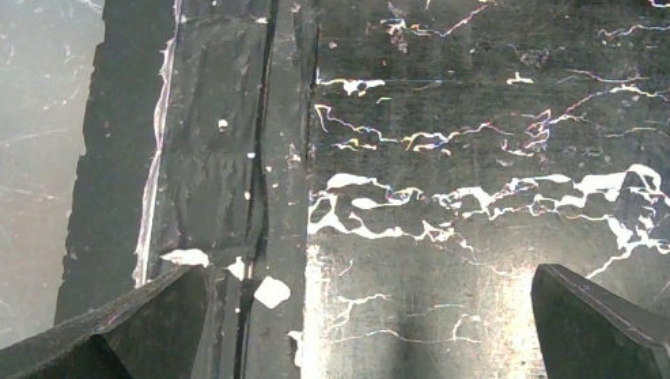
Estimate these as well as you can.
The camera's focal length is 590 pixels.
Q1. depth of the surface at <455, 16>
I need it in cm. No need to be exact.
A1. 39 cm

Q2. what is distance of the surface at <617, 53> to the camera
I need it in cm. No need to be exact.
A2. 37 cm

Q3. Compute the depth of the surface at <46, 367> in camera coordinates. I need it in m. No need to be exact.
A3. 0.08 m

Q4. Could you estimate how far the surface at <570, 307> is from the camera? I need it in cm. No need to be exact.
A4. 12 cm

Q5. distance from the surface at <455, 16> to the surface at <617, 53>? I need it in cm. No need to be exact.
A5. 11 cm

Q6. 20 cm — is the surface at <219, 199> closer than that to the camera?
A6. no

